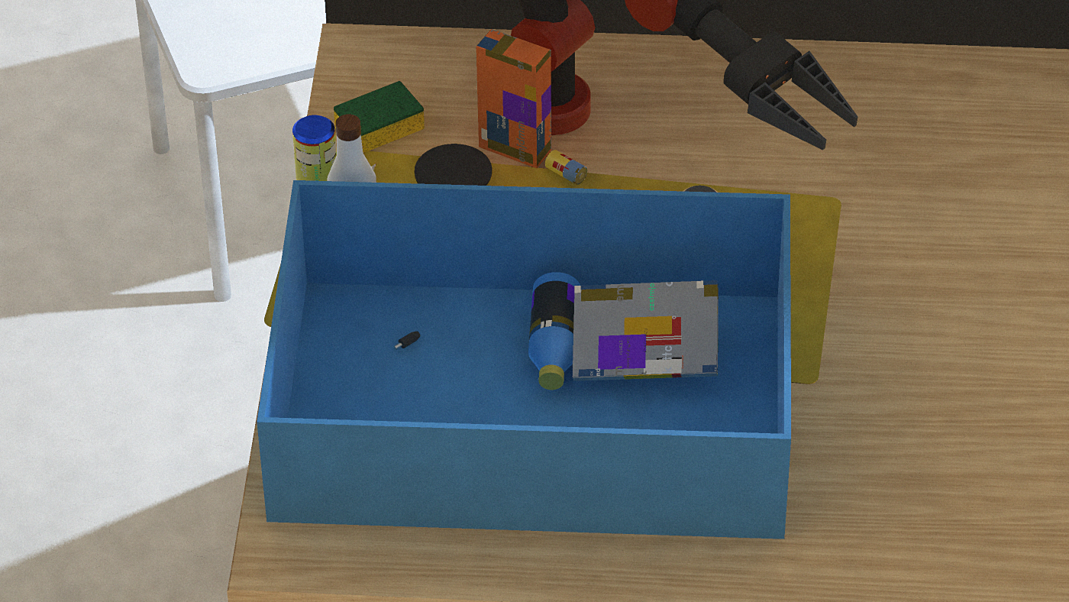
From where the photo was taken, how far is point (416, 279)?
411.7 centimetres

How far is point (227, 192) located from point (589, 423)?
5.815 ft

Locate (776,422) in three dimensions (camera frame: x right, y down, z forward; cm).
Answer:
(28.9, 14.5, 395.7)

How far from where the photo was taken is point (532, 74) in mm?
4170

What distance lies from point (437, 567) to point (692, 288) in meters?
0.472

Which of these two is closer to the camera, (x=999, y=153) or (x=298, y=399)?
(x=298, y=399)

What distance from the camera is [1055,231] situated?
4.191m

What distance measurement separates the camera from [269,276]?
5.455 m

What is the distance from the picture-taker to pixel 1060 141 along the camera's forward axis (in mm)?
4310

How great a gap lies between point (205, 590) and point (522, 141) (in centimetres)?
107.5

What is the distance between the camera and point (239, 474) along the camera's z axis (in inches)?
202.61

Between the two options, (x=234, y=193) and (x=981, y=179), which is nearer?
(x=981, y=179)

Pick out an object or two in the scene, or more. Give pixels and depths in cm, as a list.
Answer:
- coaster (453, 166): 428.0 cm
- bottle (552, 327): 398.9 cm

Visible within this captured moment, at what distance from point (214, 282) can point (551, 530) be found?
166.7 cm

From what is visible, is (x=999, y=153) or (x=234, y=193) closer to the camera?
(x=999, y=153)

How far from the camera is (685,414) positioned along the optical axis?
3.968 metres

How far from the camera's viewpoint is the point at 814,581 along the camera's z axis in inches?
149.09

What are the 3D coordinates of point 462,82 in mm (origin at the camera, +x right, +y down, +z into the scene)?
(-96, -289, 4402)
